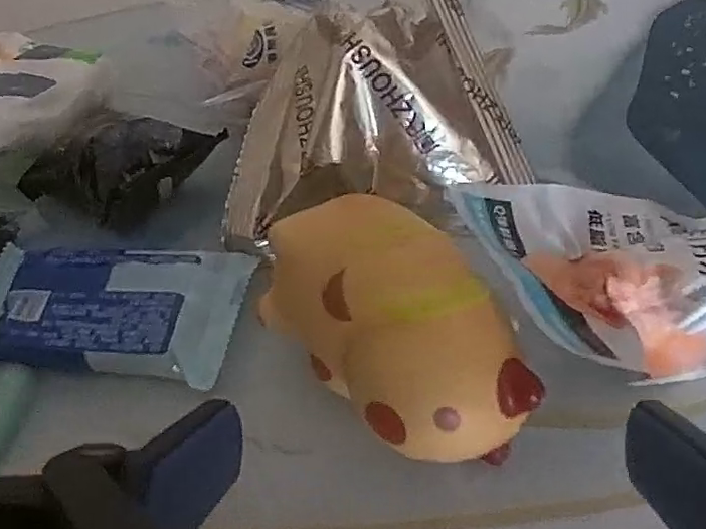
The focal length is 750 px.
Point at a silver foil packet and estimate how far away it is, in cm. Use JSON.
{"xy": [383, 101], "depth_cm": 22.4}
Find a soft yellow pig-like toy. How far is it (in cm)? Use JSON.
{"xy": [400, 328], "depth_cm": 17.0}
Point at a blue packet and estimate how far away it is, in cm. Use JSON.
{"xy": [59, 310], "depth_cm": 21.8}
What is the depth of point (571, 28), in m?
0.325
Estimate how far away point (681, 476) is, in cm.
10.5
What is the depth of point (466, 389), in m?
0.165
